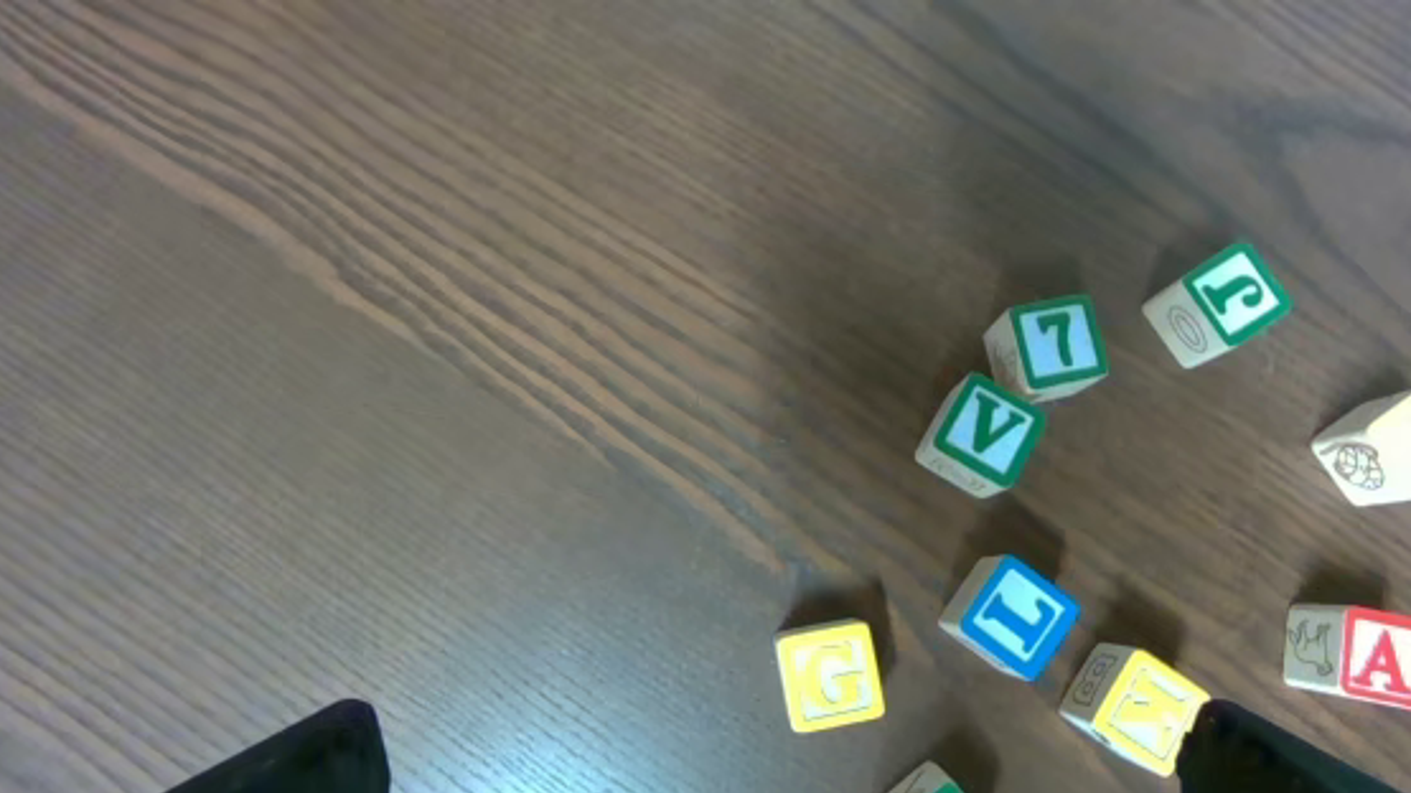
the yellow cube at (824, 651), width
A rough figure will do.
3 centimetres
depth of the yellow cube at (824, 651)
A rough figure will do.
26 centimetres
